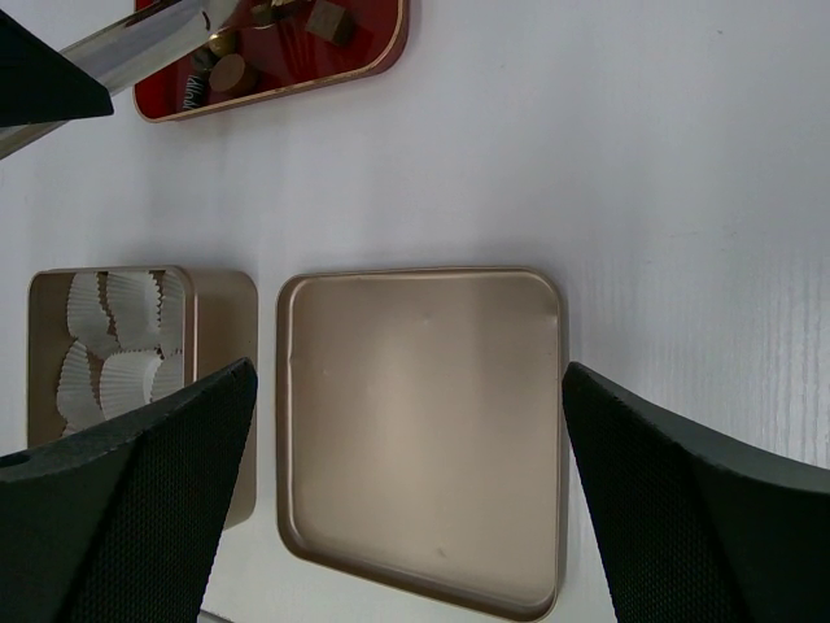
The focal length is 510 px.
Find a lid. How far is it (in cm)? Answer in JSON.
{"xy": [428, 430], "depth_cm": 29.7}
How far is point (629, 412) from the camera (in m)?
0.104
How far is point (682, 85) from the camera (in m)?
0.236
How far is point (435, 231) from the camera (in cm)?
29.5
